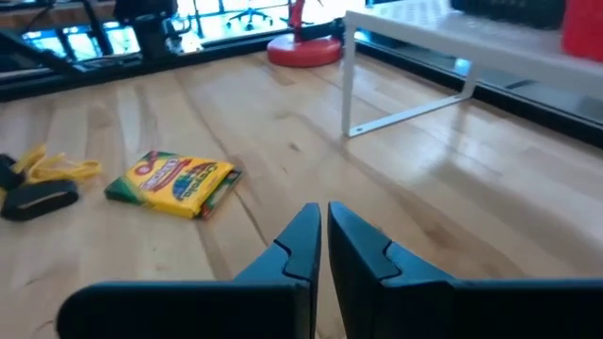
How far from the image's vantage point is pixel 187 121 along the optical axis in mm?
409

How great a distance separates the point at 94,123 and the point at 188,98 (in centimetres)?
13.2

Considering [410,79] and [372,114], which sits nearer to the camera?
[372,114]

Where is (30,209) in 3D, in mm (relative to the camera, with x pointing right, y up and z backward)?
(-236, -36, -266)

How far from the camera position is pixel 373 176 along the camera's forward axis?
302mm

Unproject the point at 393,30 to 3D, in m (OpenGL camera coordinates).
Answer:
(0.074, 0.109, -0.241)

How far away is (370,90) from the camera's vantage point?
18.22 inches

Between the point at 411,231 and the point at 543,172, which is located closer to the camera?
the point at 411,231

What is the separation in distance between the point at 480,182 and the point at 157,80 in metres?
0.52

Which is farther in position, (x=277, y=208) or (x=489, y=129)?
(x=489, y=129)

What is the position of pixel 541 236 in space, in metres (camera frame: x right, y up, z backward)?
(0.186, -0.053, -0.234)

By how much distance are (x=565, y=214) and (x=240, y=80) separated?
0.46m

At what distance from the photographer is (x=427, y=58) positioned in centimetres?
51.6

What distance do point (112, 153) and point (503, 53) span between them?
38.3cm

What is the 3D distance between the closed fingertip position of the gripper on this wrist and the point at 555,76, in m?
0.14

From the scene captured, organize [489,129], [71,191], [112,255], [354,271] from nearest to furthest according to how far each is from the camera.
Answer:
[354,271]
[112,255]
[71,191]
[489,129]

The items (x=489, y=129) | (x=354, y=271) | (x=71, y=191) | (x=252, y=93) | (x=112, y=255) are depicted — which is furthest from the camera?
(x=252, y=93)

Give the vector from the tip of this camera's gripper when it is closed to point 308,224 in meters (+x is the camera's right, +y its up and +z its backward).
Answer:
(-0.008, 0.003, 0.024)

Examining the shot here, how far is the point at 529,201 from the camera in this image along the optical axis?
26.5 cm

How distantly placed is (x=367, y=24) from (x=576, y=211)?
0.770ft

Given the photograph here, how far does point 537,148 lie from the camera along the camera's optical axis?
328mm

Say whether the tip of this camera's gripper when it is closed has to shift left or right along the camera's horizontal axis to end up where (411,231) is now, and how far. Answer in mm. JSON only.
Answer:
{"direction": "right", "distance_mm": 79}

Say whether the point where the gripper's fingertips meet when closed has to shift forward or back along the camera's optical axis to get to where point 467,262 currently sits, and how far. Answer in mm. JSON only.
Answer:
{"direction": "forward", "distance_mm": 110}

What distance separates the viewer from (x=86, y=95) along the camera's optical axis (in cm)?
50.0

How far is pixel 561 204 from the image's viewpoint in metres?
0.26

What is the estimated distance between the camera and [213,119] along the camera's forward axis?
41.4cm

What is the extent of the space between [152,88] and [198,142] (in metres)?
0.22
